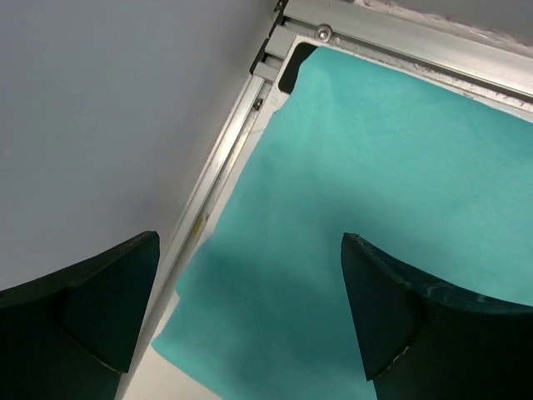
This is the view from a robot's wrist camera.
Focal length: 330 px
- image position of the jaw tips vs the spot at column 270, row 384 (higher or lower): Higher.
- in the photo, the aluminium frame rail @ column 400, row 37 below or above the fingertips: Above.
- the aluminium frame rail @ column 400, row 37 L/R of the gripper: Right.
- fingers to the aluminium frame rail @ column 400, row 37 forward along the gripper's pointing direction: 11.5 centimetres.
